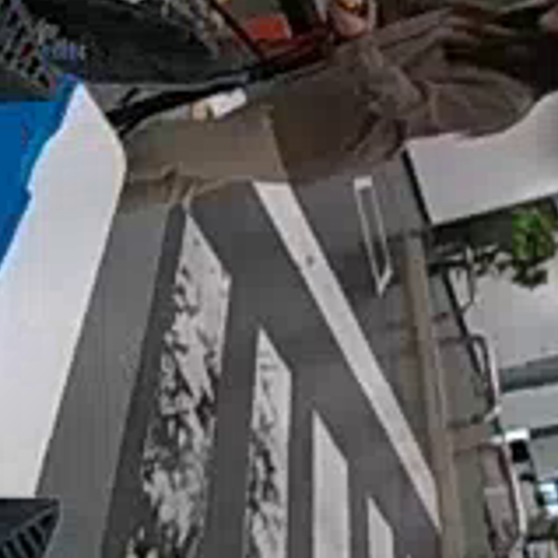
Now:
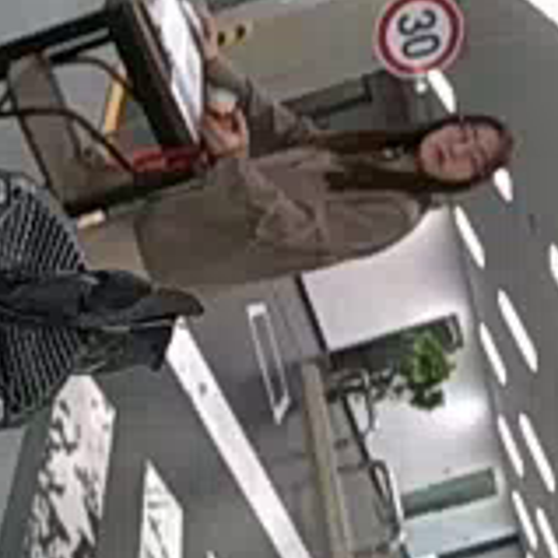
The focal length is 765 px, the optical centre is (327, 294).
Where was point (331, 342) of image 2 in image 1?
[435, 216]
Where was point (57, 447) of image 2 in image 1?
[181, 310]
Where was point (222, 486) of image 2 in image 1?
[328, 351]
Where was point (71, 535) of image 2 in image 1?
[194, 390]
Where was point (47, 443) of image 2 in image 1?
[172, 306]
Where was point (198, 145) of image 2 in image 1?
[325, 25]
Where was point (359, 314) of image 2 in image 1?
[465, 189]
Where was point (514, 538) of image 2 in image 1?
out of view
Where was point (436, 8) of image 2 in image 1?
out of view
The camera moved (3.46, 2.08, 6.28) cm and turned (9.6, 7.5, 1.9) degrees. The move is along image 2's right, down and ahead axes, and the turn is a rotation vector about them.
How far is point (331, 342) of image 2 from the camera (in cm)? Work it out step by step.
Same point in image 1: (435, 216)
Lens distortion: small
Without the rotation = (435, 216) rotated by (-9.6, -7.5, -1.9) degrees = (333, 343)
Shift in x = 333 - 331 = 2 px, too small to triangulate
Estimated depth ~ 1084.4 cm
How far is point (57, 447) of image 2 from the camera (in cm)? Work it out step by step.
Same point in image 1: (181, 310)
Lens distortion: small
Without the rotation = (181, 310) rotated by (-9.6, -7.5, -1.9) degrees = (73, 450)
Shift in x = 73 - 57 = 16 px
Pixels from centre = 73 - 327 = -254 px
Depth = (focal length * move right - pixels from centre * move ahead) / shift = (765 * 3.46 - (-254) * 6.28) / 16 = (2646.9 - (-1595.12)) / 16 = 4242.02 / 16 = 265.1 cm
